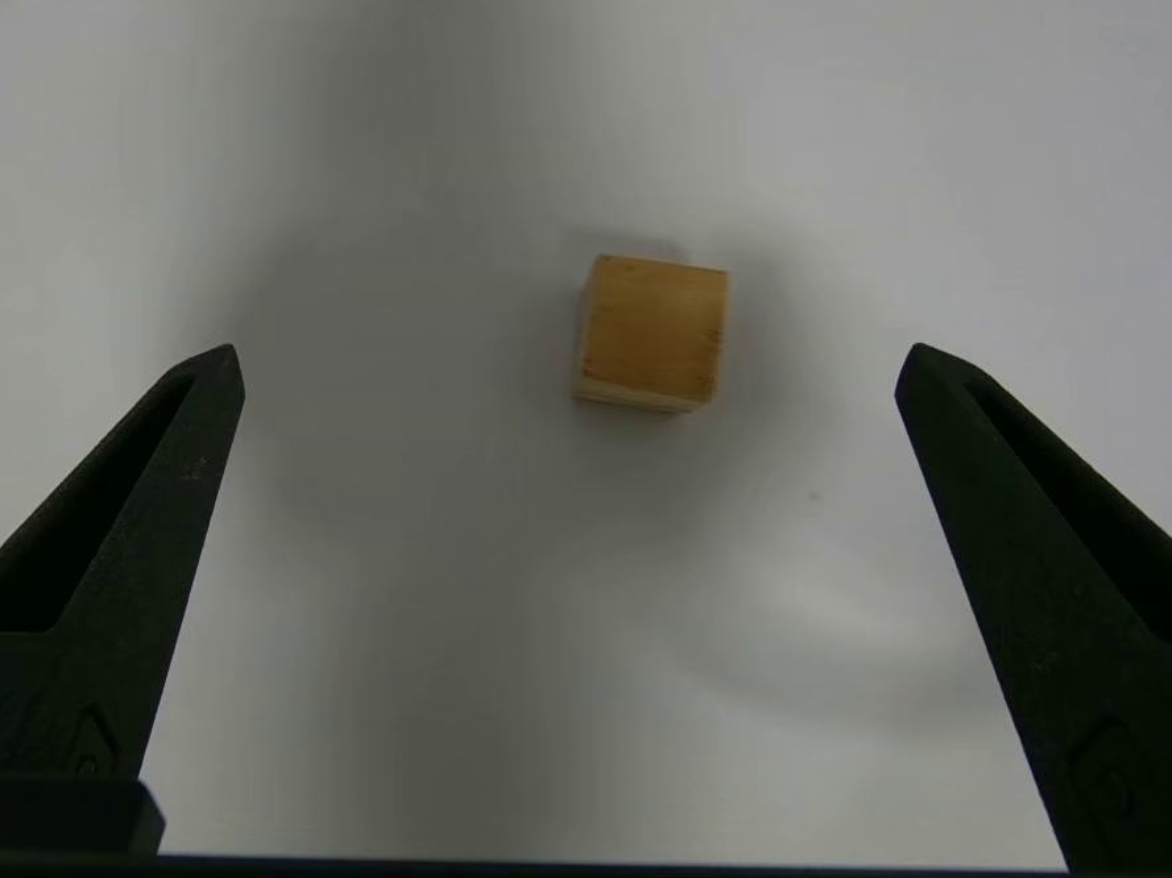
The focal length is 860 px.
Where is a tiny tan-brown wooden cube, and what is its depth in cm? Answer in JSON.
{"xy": [650, 330], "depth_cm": 17.2}
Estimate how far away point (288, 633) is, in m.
0.182
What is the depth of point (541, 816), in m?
0.180
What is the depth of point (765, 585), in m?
0.196
